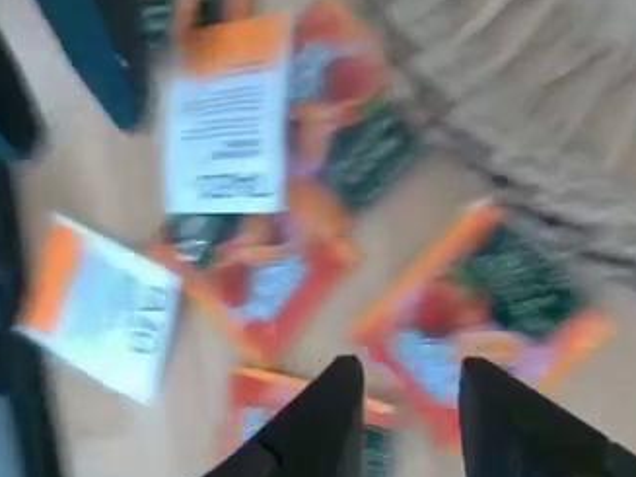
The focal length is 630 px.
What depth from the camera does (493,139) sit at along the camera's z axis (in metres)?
0.223

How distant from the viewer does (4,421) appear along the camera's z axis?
12.76 inches

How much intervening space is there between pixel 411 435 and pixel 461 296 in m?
0.058

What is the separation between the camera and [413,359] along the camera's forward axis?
23.9 cm

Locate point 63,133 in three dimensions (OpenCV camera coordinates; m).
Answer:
(-0.121, -0.050, 0.311)

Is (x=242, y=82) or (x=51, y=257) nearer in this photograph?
(x=242, y=82)

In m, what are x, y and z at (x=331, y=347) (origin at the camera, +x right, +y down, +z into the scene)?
(0.006, 0.044, 0.255)

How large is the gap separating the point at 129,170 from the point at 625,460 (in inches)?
10.37

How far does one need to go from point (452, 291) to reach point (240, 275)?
0.091 m

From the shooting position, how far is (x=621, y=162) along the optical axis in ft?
0.683

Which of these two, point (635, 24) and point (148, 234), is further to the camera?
point (148, 234)

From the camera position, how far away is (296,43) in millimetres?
256

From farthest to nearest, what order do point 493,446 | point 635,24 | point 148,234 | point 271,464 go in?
point 148,234, point 635,24, point 493,446, point 271,464

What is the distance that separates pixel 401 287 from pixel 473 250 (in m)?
0.031

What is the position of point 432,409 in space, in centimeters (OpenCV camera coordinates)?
(4.4, 6.6, 23.6)

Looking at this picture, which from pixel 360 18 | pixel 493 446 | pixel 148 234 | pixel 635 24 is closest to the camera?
pixel 493 446

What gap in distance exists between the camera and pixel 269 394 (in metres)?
0.263

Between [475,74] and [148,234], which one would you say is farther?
[148,234]

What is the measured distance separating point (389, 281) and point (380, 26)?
96 millimetres

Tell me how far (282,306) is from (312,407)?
0.611 feet

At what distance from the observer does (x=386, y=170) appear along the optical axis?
0.804ft

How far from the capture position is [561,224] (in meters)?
0.215

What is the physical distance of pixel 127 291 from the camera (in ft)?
0.951
